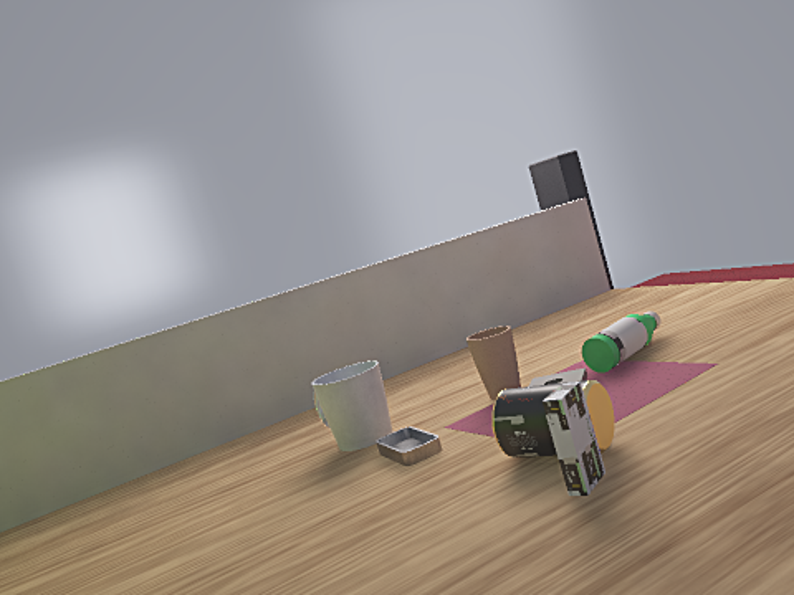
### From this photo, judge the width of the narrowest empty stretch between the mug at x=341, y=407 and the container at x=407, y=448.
42 millimeters

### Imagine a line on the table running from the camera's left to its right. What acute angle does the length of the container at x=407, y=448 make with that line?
66 degrees

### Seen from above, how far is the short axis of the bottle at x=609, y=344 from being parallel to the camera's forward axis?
42 degrees

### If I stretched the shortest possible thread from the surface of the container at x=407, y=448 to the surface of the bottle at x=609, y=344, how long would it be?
261 millimeters

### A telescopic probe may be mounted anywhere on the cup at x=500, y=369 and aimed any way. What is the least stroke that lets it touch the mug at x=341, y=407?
130 millimeters

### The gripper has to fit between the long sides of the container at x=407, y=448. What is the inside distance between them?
48 millimeters

